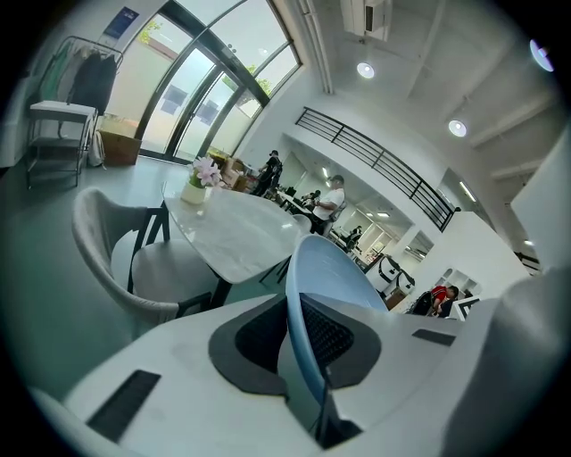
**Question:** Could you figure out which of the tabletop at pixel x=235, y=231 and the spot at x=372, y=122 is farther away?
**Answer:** The spot at x=372, y=122

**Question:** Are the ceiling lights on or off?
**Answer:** The ceiling lights are on.

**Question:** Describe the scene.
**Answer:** This is a bright, high-ceilinged indoor space seen through a wide fisheye lens, with a white table, a grey chair and a blue curved object held close to the camera. Tall glass doors and a clothes rack are on the left. Several people are in the background, below a railing on an upper level.

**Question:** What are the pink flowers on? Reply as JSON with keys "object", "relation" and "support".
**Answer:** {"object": "pink flowers", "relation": "on", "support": "white table"}

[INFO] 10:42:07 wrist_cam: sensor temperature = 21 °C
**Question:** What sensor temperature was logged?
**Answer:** 21 °C

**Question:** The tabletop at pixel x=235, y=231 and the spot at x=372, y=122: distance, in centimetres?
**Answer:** 520 centimeters

